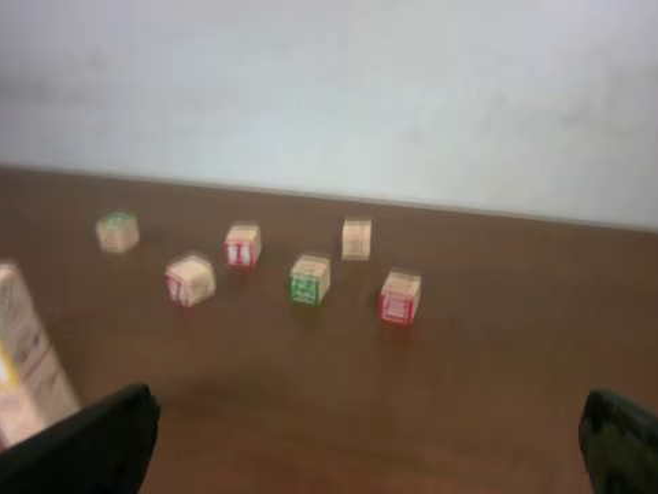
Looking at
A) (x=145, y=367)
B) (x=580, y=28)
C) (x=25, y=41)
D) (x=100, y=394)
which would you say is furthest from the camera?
(x=25, y=41)

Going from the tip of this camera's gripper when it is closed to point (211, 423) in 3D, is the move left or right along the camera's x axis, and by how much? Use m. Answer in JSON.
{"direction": "left", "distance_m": 0.087}

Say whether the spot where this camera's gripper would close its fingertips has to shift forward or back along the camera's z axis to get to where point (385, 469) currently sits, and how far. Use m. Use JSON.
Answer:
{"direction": "forward", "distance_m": 0.178}

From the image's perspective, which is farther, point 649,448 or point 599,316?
point 599,316

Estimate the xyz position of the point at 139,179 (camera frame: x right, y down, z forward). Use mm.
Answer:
(-301, -108, 735)

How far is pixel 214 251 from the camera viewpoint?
0.52m

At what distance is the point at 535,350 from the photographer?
359mm

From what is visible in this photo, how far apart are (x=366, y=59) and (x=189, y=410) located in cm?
44.7

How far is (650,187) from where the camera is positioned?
20.87 inches

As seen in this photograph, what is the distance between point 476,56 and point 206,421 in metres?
0.48

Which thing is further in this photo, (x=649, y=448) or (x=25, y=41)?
(x=25, y=41)

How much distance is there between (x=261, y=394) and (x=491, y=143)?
42.4 centimetres

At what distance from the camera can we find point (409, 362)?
0.35m

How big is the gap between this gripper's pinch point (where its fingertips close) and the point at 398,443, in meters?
0.22

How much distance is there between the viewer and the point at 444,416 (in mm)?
306

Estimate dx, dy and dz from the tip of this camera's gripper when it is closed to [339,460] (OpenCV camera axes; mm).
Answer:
(-1, 100, 186)

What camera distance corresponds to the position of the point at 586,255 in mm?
493

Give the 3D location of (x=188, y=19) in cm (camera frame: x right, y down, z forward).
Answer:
(-18.3, -29.8, 59.7)

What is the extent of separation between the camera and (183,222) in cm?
59.0

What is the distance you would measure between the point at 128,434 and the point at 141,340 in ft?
1.07

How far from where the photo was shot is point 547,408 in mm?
307

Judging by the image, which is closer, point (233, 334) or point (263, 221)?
point (233, 334)

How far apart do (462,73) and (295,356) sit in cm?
39.4

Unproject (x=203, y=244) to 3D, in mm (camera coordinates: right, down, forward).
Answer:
(-146, -2, 536)

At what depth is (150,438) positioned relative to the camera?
9.7 cm

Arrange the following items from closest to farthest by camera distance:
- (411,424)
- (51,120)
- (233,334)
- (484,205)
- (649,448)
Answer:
(649,448), (411,424), (233,334), (484,205), (51,120)

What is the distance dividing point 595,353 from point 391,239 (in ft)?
0.83
